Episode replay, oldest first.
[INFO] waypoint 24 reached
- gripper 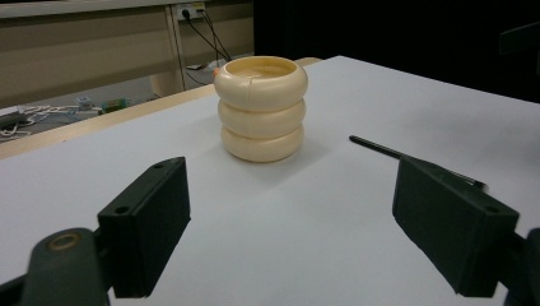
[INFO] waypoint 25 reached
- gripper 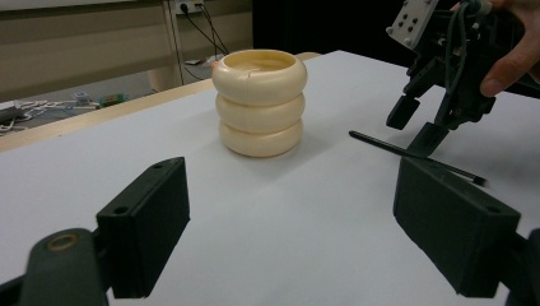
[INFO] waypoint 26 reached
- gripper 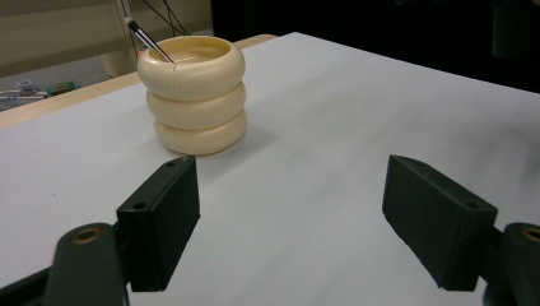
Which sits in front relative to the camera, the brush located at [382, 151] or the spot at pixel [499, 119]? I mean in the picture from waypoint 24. brush located at [382, 151]
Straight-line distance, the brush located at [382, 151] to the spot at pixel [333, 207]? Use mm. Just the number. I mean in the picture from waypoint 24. 121
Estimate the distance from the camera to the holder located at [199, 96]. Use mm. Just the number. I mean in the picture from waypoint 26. 247
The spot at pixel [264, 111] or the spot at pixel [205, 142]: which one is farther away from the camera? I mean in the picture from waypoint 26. spot at pixel [264, 111]
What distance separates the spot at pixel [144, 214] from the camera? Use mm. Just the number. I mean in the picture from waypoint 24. 68
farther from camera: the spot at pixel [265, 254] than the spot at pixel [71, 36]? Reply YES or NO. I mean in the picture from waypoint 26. NO.
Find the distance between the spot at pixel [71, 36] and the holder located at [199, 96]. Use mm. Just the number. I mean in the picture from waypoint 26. 1494
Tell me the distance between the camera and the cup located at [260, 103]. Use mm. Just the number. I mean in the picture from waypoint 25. 275
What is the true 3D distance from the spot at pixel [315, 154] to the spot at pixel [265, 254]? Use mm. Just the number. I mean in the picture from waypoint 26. 131
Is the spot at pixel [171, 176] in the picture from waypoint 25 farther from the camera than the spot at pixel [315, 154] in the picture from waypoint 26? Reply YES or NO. NO.
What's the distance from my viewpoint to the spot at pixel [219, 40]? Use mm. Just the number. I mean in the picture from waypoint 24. 1683
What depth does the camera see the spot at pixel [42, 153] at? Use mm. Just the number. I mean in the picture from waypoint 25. 326
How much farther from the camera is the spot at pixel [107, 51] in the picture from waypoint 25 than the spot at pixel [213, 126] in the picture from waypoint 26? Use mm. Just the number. 1137
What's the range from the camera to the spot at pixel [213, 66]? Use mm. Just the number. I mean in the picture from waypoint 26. 243
